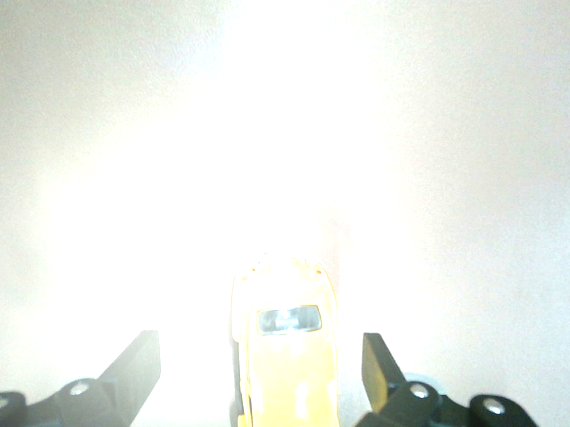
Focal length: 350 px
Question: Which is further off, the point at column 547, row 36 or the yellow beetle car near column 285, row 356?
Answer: The point at column 547, row 36, I'd say.

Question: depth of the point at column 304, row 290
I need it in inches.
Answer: Its depth is about 5.5 inches.

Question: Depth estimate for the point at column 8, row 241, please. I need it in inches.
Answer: Estimated at 5.5 inches.

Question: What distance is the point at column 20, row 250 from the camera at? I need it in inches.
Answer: 5.6 inches, roughly.

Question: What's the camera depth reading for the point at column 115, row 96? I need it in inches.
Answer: Maybe 5.6 inches.

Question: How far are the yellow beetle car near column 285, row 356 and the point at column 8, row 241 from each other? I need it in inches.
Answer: 4.8 inches

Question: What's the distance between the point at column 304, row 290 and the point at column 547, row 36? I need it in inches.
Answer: Roughly 6.8 inches.

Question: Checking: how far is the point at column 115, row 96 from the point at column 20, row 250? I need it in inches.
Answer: Somewhere around 3.0 inches.

